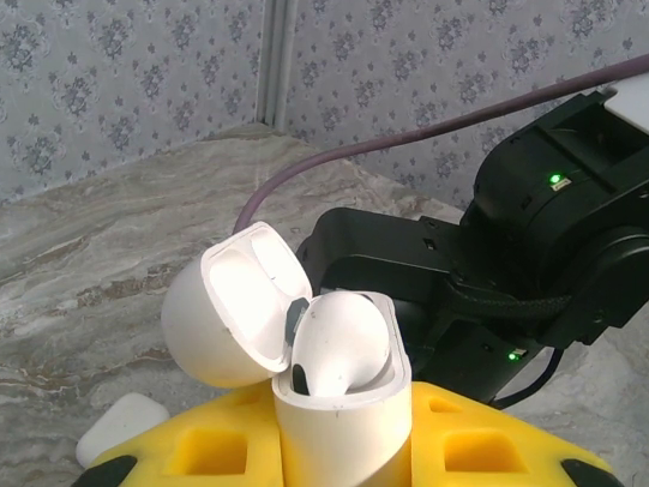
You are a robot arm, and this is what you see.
Depth check: is the spot at pixel <198, 236> in front of the charging case located at <335, 426> from the camera's point of view? Return a boolean. False
From the camera's point of view, is the spot at pixel <205, 462> or the spot at pixel <415, 54> farther away? The spot at pixel <415, 54>
In three-dimensional space, how far apart are the lid located at <233, 317> and the spot at pixel <205, 462>? 0.024 metres
Please report the distance between the lens and the lid located at <233, 317>. 0.065 metres
Which one is closer up, the spot at pixel <556, 205> or the spot at pixel <208, 367>? The spot at pixel <208, 367>
From where this photo was taken, how far away is the spot at pixel <324, 346>? 0.070 metres
Give me the direct distance from the spot at pixel <556, 205> to the charging case located at <335, 426>. 0.149 metres
